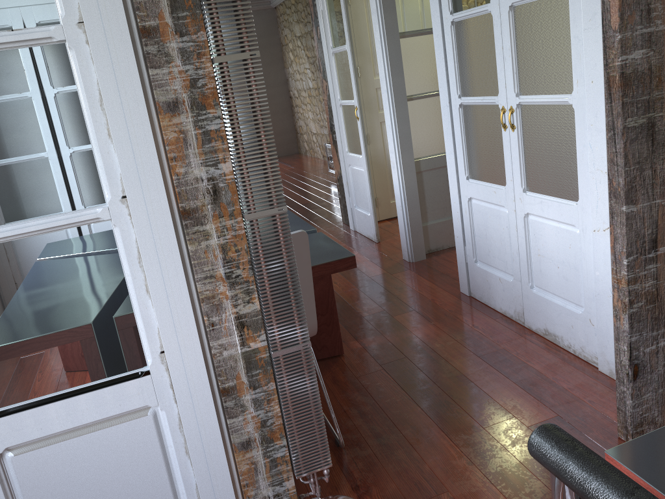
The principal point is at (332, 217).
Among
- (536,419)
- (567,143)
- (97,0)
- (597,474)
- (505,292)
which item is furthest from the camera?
(505,292)

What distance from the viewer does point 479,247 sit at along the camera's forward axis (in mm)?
3262

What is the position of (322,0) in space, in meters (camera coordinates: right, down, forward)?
(-0.08, -1.80, 4.76)

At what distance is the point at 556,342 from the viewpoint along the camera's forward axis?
275cm

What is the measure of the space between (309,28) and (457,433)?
316 inches

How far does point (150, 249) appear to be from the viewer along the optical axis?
1.46 m

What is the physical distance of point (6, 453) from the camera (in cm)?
147

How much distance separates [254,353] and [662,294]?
4.49 feet

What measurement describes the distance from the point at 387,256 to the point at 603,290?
2.17m

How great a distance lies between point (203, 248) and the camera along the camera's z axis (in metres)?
1.49

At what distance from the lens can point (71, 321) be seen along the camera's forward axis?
146 cm

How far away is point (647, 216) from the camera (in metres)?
1.84

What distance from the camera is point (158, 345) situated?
1.52 metres

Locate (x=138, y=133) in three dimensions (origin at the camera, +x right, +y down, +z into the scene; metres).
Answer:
(-0.47, -0.20, 1.40)

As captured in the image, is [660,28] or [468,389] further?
[468,389]

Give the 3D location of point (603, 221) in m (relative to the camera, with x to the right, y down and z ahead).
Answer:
(1.07, 0.02, 2.27)

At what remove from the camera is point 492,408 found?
235 cm

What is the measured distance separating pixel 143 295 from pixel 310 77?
8637 millimetres

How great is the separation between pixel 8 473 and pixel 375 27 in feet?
10.8

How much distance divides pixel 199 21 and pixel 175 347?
837mm

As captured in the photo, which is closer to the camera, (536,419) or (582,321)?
(536,419)

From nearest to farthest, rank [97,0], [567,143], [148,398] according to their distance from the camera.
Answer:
[97,0], [148,398], [567,143]

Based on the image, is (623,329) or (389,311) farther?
(389,311)
